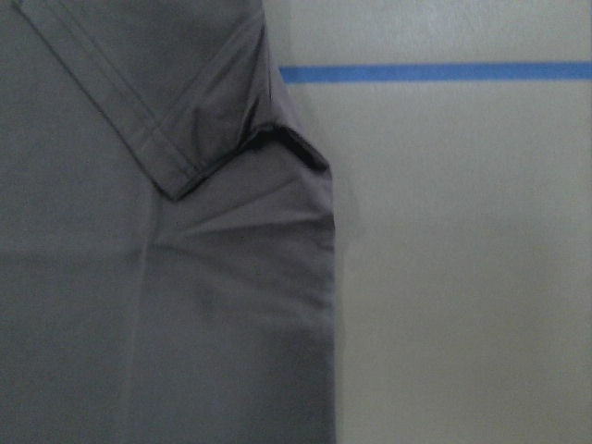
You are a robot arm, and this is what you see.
Using depth, how far is point 346,257 from point 13,178? (Unit: centimetres)
20.4
From the camera, how far is point 267,270? (Unit: centimetres)
23.6
Point 13,178 — depth? (Unit: centimetres)
25.6
Could you estimate how far point 154,313 is from the camera? (Unit: centimetres)
24.1
i need the depth for point 326,330
(Unit: centimetres)
23.1
